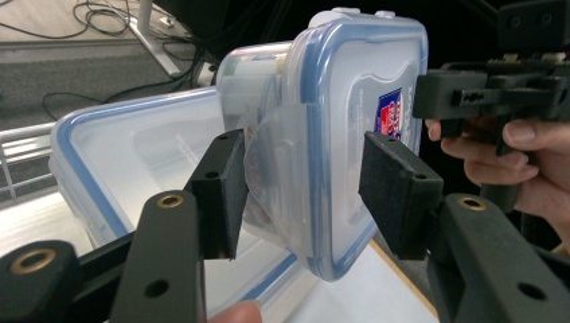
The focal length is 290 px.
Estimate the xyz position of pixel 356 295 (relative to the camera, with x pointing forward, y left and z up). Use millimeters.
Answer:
(473, -117, -217)

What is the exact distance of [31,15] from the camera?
138.9 centimetres

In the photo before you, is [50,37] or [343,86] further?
[50,37]

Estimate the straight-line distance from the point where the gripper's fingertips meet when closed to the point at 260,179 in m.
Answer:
0.029

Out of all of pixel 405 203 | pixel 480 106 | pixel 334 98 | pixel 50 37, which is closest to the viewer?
pixel 405 203

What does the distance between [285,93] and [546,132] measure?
160mm

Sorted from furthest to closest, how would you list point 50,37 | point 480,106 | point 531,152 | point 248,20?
1. point 50,37
2. point 248,20
3. point 531,152
4. point 480,106

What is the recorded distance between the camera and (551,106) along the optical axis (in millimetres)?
150

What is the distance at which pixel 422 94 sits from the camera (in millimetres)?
155

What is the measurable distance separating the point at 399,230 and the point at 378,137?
3.3cm

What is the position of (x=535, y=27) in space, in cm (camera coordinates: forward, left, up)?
(19.4, -16.7, 9.0)

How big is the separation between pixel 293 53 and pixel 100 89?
149.5 centimetres

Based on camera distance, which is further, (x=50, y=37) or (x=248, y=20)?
(x=50, y=37)

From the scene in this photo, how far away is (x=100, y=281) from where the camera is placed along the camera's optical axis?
0.207ft

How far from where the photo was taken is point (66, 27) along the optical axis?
1.452 m

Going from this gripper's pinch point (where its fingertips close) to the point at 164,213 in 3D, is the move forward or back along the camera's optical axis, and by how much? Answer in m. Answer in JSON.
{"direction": "back", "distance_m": 0.039}

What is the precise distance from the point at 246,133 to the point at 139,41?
1.851 meters

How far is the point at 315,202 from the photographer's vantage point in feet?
0.356

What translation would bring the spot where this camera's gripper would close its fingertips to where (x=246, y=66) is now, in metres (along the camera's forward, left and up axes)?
(0.015, 0.021, 0.035)

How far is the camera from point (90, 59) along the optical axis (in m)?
1.391

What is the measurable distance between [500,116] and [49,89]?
1.511 meters

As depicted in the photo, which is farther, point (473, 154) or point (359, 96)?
point (473, 154)

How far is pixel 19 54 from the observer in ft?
4.004

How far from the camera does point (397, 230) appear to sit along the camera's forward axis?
0.086 m

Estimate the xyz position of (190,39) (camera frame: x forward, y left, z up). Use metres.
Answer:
(1.898, 0.620, 0.797)

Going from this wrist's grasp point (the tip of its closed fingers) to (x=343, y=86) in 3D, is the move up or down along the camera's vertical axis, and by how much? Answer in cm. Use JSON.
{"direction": "up", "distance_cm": 2.3}

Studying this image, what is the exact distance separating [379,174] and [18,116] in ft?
4.548
